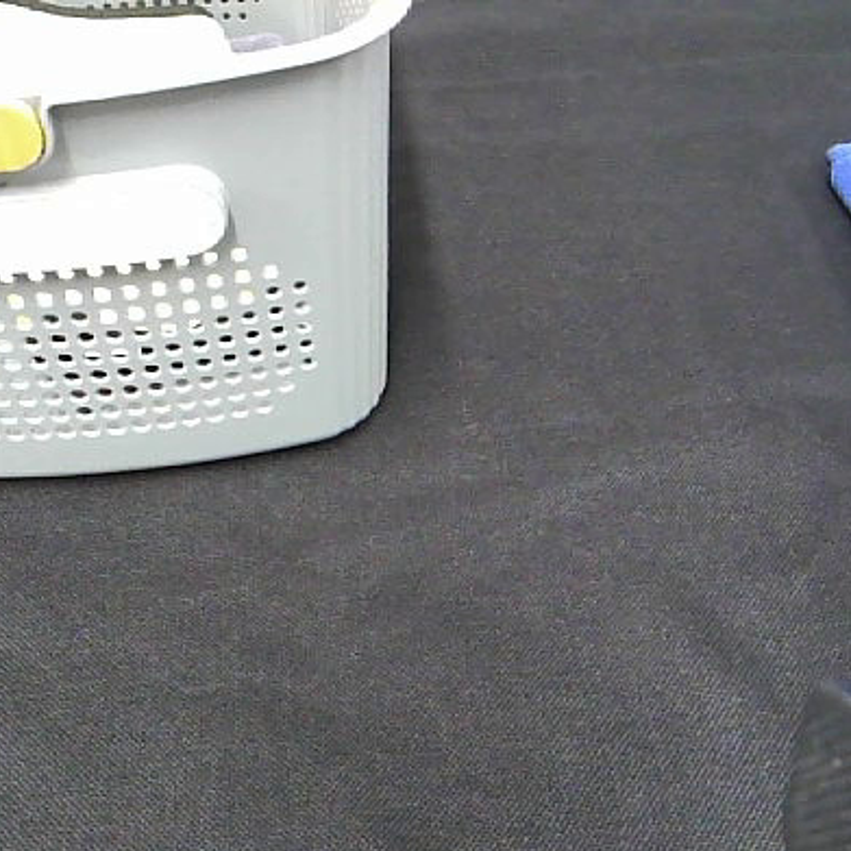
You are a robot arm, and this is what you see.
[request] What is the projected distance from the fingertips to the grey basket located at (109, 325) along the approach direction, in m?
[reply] Roughly 0.26 m.
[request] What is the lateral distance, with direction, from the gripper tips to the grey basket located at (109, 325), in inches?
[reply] About 3 in to the left, I think.
